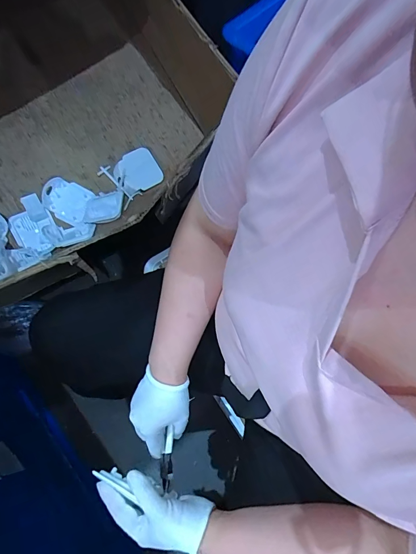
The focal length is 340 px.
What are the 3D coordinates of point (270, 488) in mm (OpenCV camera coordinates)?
(150, 503, 780)

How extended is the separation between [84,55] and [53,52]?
0.328ft

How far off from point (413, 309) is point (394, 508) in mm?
152

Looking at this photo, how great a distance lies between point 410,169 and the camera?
16.4 cm

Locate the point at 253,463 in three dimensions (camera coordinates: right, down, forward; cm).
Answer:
(11.2, 46.0, 81.0)

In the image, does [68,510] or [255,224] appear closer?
[255,224]

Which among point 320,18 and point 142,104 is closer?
point 320,18

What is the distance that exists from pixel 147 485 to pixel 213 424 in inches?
18.99

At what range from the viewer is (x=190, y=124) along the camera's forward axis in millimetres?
848

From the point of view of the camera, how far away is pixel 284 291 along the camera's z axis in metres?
0.256

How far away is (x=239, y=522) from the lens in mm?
376

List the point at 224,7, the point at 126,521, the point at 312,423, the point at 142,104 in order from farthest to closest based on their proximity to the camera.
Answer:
the point at 224,7, the point at 142,104, the point at 126,521, the point at 312,423

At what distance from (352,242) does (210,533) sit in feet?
1.199

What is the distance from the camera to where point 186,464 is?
2.587 ft

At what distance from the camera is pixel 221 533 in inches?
14.53

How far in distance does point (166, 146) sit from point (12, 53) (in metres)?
0.342

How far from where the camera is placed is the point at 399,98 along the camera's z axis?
0.166 metres

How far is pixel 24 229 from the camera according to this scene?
73.5cm

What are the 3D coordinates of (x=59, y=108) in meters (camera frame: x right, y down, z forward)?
(-0.317, -0.358, 0.740)

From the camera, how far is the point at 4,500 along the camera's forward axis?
60.6 cm

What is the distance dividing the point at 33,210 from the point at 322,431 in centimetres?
71.2

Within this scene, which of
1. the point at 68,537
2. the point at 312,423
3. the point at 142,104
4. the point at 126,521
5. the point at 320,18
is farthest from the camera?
the point at 142,104

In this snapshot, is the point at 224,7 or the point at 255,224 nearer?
the point at 255,224
